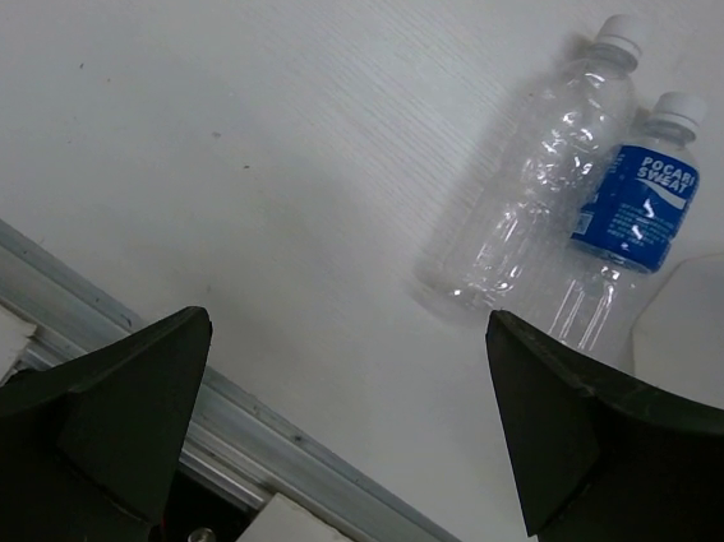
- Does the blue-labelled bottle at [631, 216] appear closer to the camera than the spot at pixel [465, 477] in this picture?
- yes
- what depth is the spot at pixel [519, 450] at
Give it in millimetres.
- approximately 126 millimetres
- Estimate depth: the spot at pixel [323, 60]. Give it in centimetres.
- approximately 33.0 centimetres
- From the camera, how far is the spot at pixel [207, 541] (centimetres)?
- approximately 37.9 centimetres
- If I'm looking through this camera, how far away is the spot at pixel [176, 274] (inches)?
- approximately 13.7 inches
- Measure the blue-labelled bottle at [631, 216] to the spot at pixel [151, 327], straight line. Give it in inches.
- approximately 11.4 inches
